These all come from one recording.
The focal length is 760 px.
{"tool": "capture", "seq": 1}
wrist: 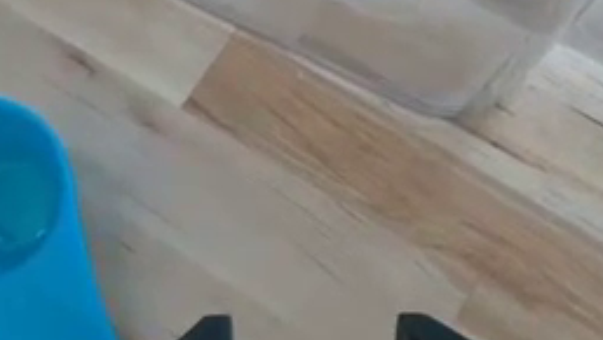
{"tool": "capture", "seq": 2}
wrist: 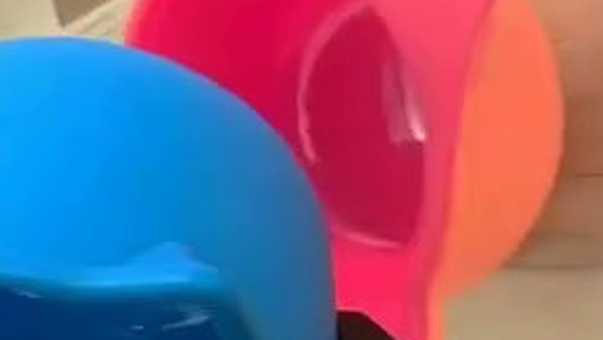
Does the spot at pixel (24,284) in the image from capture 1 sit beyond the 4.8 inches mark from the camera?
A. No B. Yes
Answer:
B
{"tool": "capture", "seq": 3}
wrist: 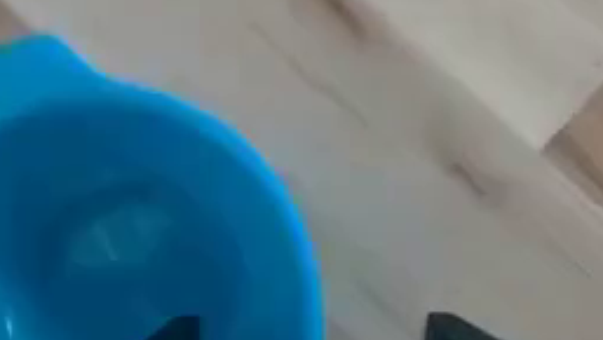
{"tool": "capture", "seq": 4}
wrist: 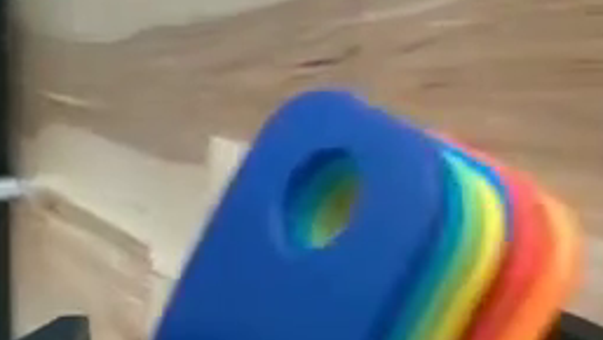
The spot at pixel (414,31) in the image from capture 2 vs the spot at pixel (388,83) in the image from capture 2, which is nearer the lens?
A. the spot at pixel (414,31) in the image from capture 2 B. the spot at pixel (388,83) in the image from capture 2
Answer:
A
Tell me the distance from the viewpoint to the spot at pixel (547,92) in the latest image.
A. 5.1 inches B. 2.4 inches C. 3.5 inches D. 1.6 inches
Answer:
A
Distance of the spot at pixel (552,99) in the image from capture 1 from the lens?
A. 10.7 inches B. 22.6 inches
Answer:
A
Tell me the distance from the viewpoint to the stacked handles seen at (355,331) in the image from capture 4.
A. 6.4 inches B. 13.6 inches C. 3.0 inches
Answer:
C
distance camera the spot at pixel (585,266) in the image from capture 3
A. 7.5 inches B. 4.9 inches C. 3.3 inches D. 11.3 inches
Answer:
B
